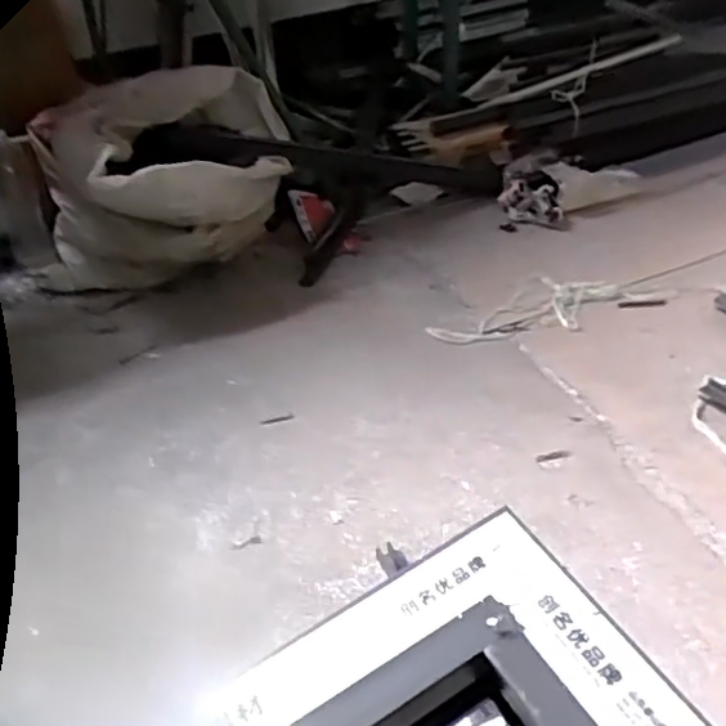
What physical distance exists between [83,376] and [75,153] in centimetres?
43.0

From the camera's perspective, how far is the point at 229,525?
1.100 metres

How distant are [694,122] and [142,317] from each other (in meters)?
1.482

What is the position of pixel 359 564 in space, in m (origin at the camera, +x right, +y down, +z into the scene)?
(-0.004, 0.278, 1.045)

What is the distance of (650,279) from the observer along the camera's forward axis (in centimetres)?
157.2

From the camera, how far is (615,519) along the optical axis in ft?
3.479

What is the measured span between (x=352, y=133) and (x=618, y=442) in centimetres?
143.1

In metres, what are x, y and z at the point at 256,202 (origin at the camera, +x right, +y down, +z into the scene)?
(-0.234, -0.353, 1.669)

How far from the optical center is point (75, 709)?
0.894 meters

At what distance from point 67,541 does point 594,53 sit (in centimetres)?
201.6

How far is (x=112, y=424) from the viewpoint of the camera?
132.6 cm

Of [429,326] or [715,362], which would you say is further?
[429,326]

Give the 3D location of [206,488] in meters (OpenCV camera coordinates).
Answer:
(-0.240, 0.193, 1.161)

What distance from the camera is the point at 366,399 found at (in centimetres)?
132.1

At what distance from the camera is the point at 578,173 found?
181.8cm

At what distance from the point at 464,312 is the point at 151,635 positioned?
84.6 cm

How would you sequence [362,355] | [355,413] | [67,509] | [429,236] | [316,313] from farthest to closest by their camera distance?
[429,236], [316,313], [362,355], [355,413], [67,509]

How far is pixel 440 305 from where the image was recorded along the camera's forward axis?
5.070 feet

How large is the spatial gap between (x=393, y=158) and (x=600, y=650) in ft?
5.433

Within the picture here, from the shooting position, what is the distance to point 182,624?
984 millimetres

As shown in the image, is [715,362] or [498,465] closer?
[498,465]

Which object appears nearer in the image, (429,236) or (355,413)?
(355,413)

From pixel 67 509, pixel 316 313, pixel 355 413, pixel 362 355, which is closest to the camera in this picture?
pixel 67 509
